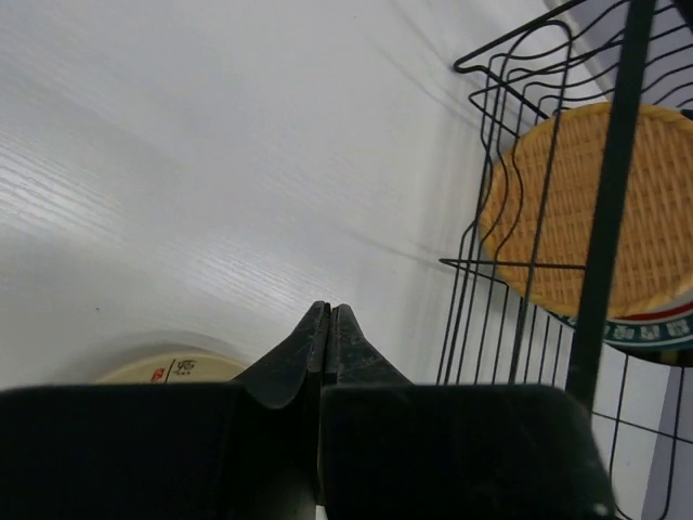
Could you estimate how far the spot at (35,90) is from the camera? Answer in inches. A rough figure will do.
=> 8
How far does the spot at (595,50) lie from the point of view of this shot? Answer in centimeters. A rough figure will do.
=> 49
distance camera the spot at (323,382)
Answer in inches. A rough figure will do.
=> 3
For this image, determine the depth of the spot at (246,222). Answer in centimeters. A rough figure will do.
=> 26
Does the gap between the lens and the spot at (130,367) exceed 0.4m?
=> no
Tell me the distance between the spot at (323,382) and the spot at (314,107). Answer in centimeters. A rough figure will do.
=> 25
